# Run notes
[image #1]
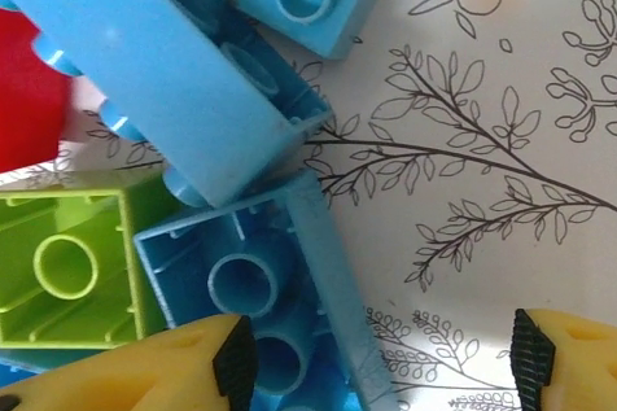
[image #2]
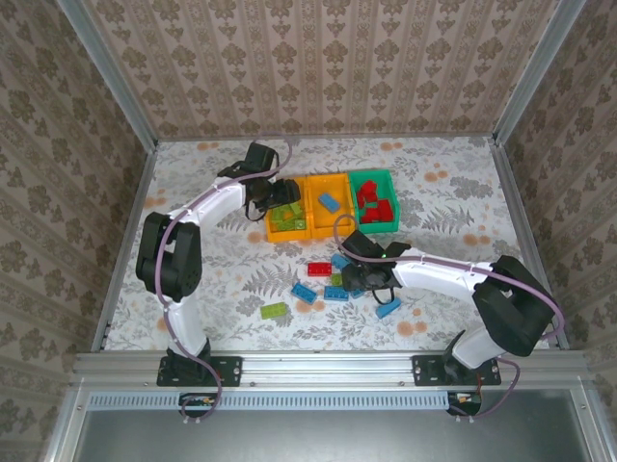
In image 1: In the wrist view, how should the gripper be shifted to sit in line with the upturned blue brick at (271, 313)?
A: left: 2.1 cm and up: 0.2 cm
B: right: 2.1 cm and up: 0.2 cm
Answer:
A
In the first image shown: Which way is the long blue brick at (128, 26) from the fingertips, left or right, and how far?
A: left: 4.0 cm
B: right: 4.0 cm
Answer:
A
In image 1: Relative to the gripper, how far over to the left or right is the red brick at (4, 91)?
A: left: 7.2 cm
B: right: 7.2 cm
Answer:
A
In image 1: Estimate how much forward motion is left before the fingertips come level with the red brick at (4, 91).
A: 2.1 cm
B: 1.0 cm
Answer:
A
